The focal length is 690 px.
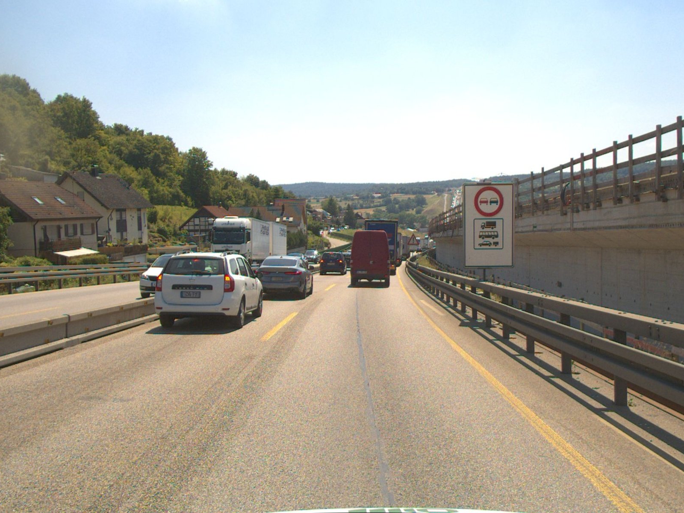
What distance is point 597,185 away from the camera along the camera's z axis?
20226 millimetres

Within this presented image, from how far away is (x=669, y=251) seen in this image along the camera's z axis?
18.2 metres

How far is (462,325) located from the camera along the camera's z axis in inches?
606

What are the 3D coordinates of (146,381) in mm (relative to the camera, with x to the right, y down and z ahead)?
(-2406, 1463, 8600)

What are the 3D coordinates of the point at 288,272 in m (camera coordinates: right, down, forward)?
(-1.76, 0.51, 22.88)

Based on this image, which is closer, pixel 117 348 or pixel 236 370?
pixel 236 370

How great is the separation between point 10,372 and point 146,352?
7.36 feet

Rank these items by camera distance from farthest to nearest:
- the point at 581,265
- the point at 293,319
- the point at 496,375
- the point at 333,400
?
the point at 581,265 → the point at 293,319 → the point at 496,375 → the point at 333,400

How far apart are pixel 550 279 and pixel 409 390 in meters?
23.3

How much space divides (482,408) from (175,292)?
26.0ft

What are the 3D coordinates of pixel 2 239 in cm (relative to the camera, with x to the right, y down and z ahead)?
(-3149, -151, 6527)

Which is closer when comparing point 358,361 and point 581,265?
point 358,361

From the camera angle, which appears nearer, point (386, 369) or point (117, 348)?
point (386, 369)

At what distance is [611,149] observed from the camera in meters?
19.1

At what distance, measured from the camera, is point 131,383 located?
27.5ft

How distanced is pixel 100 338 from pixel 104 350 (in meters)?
1.51

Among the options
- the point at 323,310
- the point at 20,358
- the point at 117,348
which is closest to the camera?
the point at 20,358

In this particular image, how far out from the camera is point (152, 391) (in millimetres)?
7828

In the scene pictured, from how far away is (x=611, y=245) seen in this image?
21.8 meters

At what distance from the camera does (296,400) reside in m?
7.40

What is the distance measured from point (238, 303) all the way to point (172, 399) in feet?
20.9

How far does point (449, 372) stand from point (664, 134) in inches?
391

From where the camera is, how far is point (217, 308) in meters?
13.3
